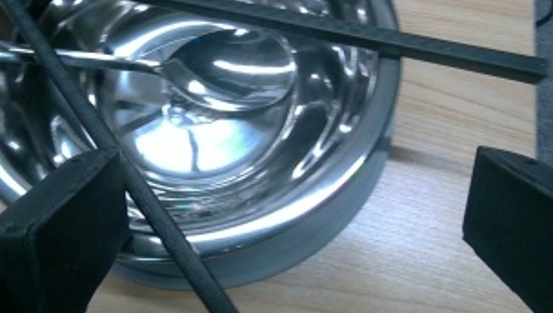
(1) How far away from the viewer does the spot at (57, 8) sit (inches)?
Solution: 5.4 in from the camera.
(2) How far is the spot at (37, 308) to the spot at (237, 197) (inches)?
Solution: I get 3.2 in.
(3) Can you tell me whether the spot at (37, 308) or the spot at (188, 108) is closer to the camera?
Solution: The nearer one is the spot at (37, 308).
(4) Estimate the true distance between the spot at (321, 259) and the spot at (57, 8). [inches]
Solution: That's roughly 5.3 in.
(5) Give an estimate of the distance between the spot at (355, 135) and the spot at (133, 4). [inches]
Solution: I'd say 4.3 in.
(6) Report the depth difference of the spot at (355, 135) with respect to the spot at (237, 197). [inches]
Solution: That's about -1.0 in.
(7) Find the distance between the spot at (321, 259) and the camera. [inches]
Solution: Around 5.9 in.
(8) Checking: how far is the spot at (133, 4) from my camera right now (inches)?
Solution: 6.2 in, roughly.
